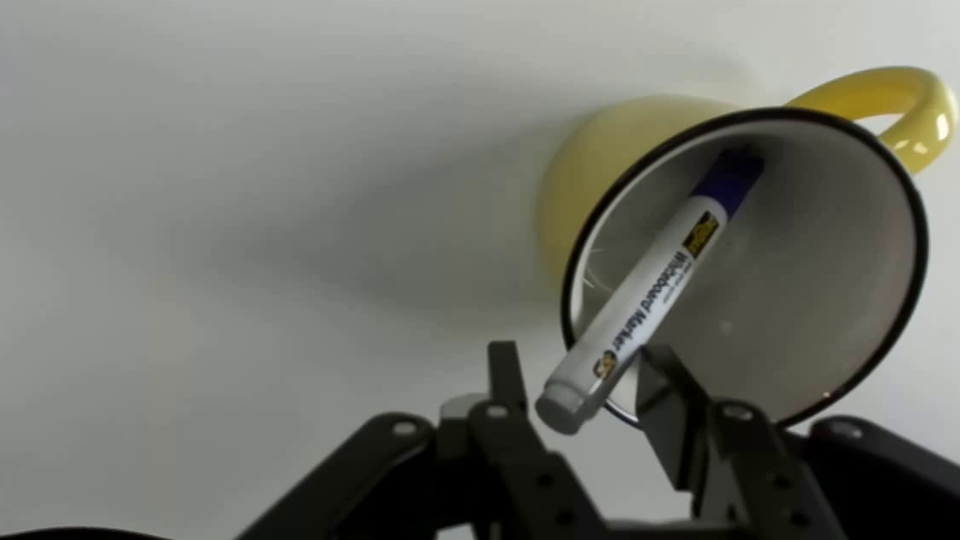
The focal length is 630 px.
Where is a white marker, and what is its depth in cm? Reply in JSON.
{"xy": [650, 288], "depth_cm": 16.6}
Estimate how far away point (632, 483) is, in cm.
31.4
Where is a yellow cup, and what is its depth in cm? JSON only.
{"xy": [592, 166], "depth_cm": 20.5}
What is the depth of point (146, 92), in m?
0.221
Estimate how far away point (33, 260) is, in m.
0.246
